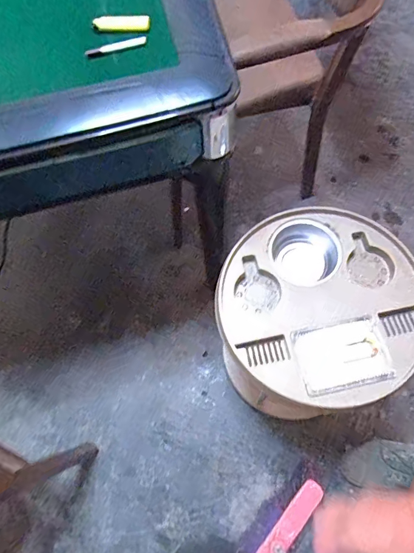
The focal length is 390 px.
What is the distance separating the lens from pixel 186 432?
1085 mm

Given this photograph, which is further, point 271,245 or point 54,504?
point 54,504

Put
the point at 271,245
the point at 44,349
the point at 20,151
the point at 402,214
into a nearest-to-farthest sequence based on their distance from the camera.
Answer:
1. the point at 20,151
2. the point at 271,245
3. the point at 44,349
4. the point at 402,214

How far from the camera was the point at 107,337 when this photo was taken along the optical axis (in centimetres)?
120.6

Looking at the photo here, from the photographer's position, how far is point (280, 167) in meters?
1.40

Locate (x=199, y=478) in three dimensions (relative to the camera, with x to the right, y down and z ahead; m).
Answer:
(-0.020, 0.540, 1.040)

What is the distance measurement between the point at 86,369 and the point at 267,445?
1.862 ft

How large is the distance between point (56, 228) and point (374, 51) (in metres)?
1.49

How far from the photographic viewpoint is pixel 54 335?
3.980ft

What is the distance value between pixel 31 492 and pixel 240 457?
1.830ft

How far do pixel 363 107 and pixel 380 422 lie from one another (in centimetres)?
115.1

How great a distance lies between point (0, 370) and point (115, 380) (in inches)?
14.10

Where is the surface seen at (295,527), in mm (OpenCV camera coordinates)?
(200, 567, 878)

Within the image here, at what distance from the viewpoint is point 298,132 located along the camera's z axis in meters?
1.39

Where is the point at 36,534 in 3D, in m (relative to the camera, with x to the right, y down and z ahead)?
(-0.434, 0.657, 0.991)

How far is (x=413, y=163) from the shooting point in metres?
1.40

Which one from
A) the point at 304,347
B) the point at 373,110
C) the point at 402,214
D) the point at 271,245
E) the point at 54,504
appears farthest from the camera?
the point at 373,110

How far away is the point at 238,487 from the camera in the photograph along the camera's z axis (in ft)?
3.38

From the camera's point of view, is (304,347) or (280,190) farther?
(280,190)

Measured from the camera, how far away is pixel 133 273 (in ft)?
4.21

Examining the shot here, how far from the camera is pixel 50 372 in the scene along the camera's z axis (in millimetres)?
1178

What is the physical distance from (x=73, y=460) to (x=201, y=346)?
44.9cm

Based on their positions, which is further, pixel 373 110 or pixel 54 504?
pixel 373 110
